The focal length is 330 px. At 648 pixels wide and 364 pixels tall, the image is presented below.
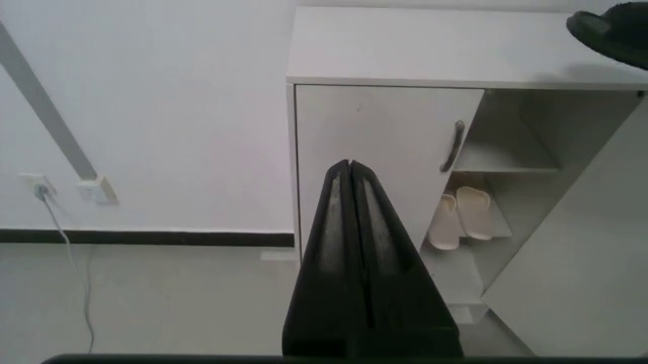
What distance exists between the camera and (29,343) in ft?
3.018

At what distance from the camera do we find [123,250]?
1109 millimetres

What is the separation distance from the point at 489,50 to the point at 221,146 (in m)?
0.619

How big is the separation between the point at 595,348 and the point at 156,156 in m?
1.083

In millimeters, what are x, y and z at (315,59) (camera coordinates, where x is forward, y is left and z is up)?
(432, 9, 166)

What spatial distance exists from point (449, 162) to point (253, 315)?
2.464 ft

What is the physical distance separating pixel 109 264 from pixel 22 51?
0.672 meters

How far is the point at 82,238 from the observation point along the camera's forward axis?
1.096 metres

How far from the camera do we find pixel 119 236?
1.084 m

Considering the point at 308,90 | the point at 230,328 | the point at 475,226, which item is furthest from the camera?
the point at 230,328

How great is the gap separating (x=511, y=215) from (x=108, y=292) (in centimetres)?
115.8

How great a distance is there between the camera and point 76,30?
2.095ft

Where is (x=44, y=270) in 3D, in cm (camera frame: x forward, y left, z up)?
(105.6, 89.0, -26.9)

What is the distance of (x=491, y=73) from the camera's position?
424 millimetres

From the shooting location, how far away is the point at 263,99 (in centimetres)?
74.4

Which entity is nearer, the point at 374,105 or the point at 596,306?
the point at 374,105

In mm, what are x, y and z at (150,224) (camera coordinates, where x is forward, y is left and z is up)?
(1058, 549, -123)

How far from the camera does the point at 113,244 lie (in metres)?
1.116

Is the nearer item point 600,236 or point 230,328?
point 600,236

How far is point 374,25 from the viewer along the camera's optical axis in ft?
1.686

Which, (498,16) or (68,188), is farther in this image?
(68,188)

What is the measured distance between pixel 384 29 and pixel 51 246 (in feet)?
4.123

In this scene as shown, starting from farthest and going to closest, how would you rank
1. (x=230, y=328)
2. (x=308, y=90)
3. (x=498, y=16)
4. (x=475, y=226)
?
(x=230, y=328) → (x=475, y=226) → (x=498, y=16) → (x=308, y=90)
